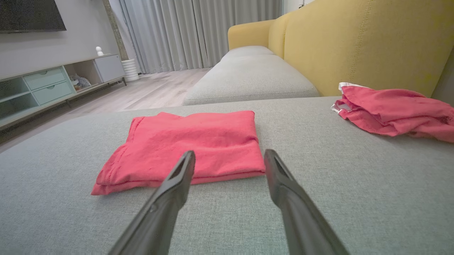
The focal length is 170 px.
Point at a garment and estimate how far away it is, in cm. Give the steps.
Position in the image: (218, 135)
Edges: (111, 156), (257, 139)
Apparent size = √((257 − 111)² + (156 − 139)²) = 147 px
Real size ≈ 20.7 cm
Depth = focal length × real size ÷ apparent size = 170 × 20.7 ÷ 147 = 23.9 cm
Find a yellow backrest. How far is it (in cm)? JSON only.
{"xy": [376, 43], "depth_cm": 47.4}
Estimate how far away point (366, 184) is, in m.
0.19
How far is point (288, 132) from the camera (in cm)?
28.7
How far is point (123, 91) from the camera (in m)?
2.52
